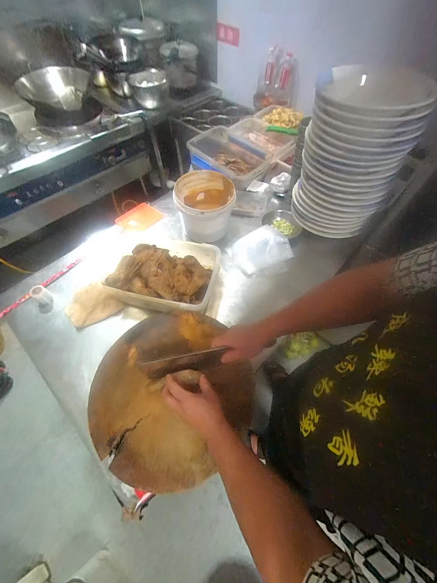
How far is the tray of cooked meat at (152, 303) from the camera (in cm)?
75.4
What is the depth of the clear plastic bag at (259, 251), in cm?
87.8
